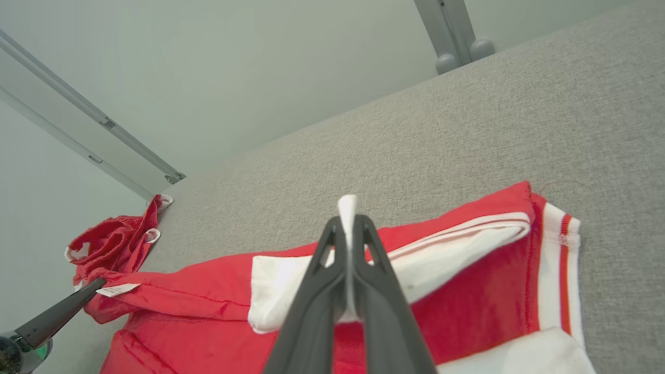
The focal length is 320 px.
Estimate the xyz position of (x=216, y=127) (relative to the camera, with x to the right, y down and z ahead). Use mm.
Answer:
(-327, -168, 906)

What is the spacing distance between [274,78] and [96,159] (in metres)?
0.66

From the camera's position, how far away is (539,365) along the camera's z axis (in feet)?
0.41

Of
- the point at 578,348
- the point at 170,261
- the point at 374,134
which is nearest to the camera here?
the point at 578,348

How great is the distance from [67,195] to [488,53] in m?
1.10

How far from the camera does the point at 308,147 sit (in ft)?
1.25

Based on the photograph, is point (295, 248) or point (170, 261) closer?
point (295, 248)

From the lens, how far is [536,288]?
5.83 inches

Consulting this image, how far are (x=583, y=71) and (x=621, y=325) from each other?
0.19 m

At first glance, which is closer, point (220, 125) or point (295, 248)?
point (295, 248)

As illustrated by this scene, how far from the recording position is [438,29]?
57.2 cm

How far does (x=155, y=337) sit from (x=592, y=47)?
45.5cm

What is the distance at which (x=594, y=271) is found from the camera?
0.14m

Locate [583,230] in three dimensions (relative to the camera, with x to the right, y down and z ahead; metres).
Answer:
(0.127, 0.022, 0.157)

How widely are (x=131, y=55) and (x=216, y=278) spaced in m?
0.76

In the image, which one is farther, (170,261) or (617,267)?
(170,261)

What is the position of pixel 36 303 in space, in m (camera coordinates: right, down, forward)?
(-0.736, 0.289, 0.763)

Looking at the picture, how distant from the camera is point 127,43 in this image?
76.5cm

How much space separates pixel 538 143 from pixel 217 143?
900mm

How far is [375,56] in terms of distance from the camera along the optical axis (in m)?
0.64

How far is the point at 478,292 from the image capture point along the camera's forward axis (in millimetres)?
159

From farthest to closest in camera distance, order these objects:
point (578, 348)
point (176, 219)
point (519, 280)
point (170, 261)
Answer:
point (176, 219) → point (170, 261) → point (519, 280) → point (578, 348)

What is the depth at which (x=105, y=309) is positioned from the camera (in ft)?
1.13
